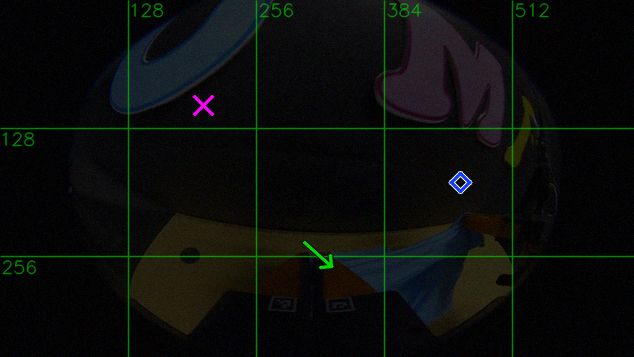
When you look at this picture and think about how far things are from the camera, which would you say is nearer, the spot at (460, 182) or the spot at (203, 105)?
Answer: The spot at (203, 105)
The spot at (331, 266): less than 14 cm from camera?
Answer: Yes
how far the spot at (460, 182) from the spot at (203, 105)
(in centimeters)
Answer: ~42.3 cm
